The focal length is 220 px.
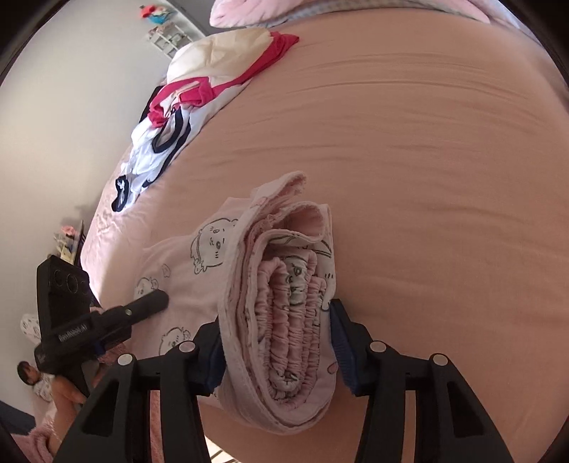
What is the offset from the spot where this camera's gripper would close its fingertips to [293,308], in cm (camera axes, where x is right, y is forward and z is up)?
(0.4, -2.8, 0.7)

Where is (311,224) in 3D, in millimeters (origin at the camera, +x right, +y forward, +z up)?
(15, 117, 12)

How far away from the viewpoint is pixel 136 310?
0.441ft

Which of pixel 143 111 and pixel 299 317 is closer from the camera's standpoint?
pixel 299 317

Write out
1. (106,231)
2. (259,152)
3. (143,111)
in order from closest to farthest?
(259,152) < (106,231) < (143,111)

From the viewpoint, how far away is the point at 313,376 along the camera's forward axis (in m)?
0.10

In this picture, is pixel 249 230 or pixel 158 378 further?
pixel 249 230

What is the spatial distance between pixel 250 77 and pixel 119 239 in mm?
386

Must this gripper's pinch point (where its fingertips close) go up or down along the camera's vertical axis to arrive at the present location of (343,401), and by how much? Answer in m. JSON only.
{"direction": "down", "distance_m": 0.048}

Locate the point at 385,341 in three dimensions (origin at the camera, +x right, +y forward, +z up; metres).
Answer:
(0.053, 0.097, -0.050)

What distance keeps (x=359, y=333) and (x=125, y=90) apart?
2.36 meters

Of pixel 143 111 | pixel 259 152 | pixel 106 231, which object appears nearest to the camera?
pixel 259 152

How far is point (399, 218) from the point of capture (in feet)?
0.38

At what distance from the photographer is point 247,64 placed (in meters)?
0.29

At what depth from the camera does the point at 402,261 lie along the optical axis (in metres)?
0.11

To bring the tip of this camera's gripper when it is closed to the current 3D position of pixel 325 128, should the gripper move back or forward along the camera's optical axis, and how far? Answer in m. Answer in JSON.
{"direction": "forward", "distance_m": 0.042}

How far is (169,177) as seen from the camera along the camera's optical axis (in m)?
0.29

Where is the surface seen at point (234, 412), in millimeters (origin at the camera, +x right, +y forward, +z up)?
(-23, 82, -81)

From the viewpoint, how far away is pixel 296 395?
0.09 meters

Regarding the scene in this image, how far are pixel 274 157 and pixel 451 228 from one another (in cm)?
15.3

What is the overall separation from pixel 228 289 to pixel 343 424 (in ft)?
0.33

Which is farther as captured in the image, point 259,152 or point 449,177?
point 259,152

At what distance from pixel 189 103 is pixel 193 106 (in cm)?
1.3

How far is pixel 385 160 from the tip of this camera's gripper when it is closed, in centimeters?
11.9

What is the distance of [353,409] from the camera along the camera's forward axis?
90 millimetres

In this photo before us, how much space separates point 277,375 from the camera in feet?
0.29

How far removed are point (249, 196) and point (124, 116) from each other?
2116 millimetres
